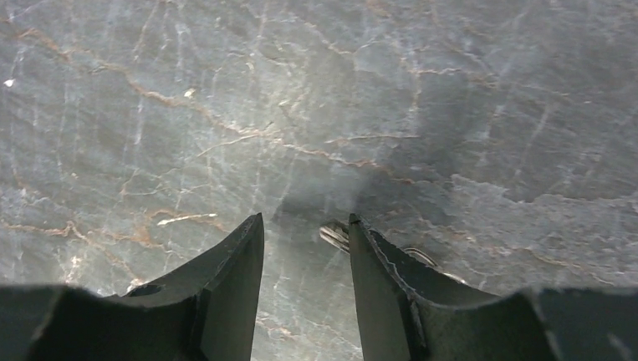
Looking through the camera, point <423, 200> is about 14.5 cm away.
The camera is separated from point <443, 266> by 14.9 cm.
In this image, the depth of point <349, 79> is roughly 14.2 cm.
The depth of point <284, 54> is 14.6 cm.
